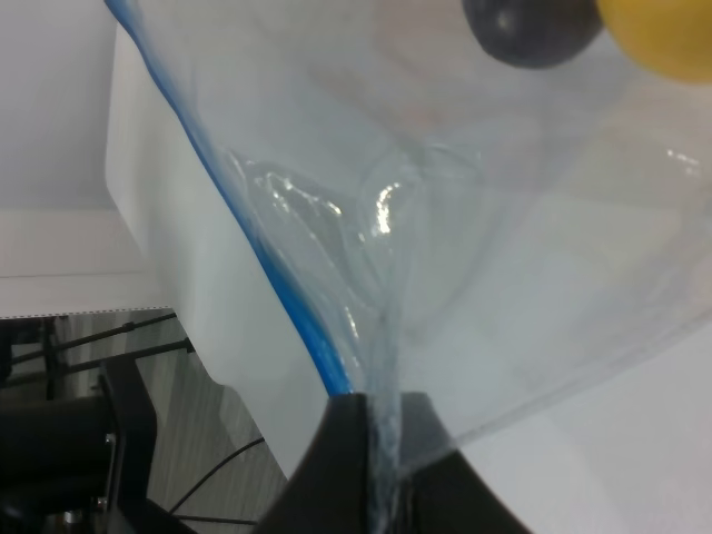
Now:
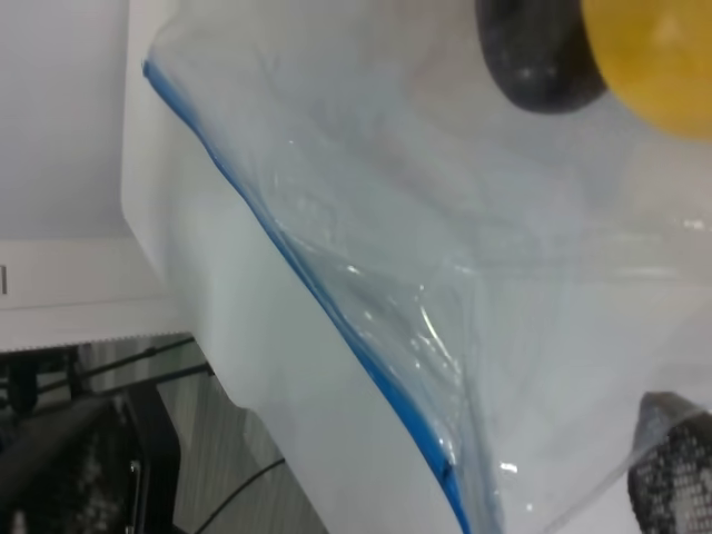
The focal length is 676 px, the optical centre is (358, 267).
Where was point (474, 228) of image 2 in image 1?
[463, 214]
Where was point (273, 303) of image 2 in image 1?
[256, 281]
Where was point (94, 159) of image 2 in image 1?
[79, 129]
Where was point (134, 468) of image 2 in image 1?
[109, 441]
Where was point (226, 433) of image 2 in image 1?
[202, 411]
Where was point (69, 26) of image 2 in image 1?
out of view
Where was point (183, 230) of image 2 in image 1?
[167, 205]
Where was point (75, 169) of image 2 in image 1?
[59, 138]
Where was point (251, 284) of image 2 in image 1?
[235, 261]
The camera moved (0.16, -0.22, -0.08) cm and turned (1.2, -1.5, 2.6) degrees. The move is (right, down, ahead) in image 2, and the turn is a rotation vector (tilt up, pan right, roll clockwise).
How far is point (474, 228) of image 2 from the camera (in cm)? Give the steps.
Match in image 1: (463, 214)
Lens distortion: small
With the camera's turn undone = (463, 214) rotated by (-1.2, 1.5, -2.6) degrees = (479, 223)
Disparity in x = 479 − 474 = 5 px, too small to triangulate
Depth ≈ 28.9 cm
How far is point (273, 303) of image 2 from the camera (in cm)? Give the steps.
Match in image 1: (256, 281)
Lens distortion: small
With the camera's turn undone = (256, 281) rotated by (-1.2, 1.5, -2.6) degrees = (275, 299)
Disparity in y = 299 − 303 = -4 px, too small to triangulate
Depth ≈ 46.9 cm
